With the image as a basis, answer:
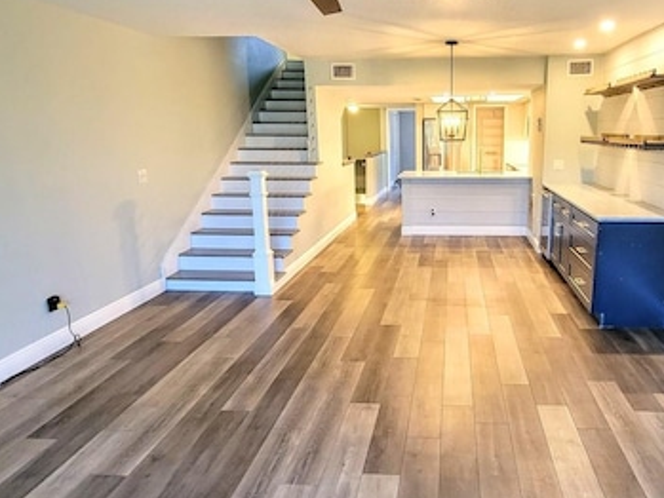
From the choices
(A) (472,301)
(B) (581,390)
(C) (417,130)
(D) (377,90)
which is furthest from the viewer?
(C) (417,130)

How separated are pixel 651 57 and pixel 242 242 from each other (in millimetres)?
4321

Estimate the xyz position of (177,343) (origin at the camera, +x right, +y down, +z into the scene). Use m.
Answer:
(-1.07, 0.69, 3.97)

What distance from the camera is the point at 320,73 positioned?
6.31m

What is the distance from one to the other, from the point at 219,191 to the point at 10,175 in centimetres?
281

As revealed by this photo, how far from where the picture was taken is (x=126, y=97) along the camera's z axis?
4.57 metres

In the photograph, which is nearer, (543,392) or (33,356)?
(543,392)

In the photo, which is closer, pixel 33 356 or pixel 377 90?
pixel 33 356

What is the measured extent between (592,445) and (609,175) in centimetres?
379

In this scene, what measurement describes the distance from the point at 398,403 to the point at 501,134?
8120 millimetres

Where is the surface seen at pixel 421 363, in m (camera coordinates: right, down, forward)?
(0.62, 0.77, 3.29)

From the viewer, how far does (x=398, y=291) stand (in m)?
4.82

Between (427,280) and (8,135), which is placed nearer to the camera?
(8,135)

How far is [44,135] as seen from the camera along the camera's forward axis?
12.4 feet

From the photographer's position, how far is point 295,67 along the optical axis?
8.55 meters

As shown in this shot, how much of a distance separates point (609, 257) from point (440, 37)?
2455 mm

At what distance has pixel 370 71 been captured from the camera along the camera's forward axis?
6.21m

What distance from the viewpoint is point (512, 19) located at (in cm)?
367

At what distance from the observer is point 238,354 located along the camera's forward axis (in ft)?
12.1

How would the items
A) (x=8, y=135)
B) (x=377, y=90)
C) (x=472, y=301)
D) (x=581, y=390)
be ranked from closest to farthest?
(x=581, y=390)
(x=8, y=135)
(x=472, y=301)
(x=377, y=90)

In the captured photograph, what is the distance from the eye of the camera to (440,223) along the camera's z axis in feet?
23.8

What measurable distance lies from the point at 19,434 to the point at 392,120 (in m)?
11.0

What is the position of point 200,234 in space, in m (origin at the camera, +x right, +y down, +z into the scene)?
(-1.31, -0.16, 5.66)
